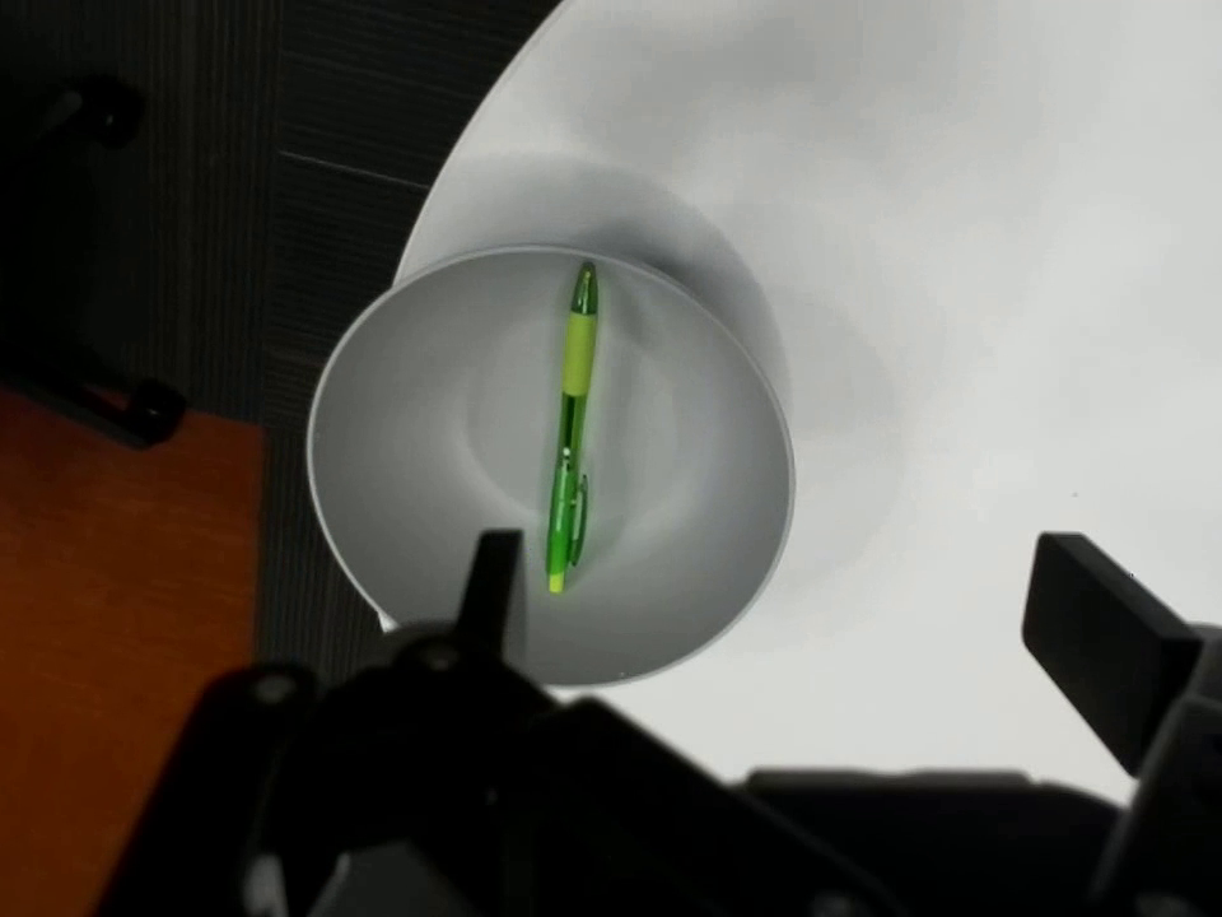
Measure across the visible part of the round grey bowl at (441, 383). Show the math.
Real span ≈ 17.1 cm
Edges: (326, 366), (780, 549)
Apparent span = √((780 - 326)² + (549 - 366)²) = 489 px
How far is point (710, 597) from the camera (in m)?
0.35
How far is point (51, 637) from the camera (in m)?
1.46
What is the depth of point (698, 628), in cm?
35.3
